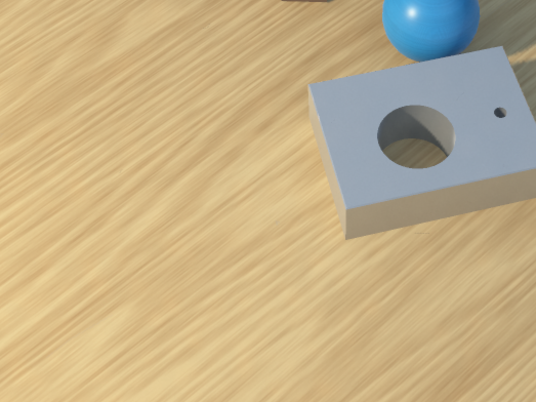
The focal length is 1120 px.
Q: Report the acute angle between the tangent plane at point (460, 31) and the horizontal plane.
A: ~70°
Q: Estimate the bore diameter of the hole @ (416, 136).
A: ~3 centimeters
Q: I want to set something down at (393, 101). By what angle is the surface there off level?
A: ~0°
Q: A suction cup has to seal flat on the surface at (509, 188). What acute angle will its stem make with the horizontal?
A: ~0°
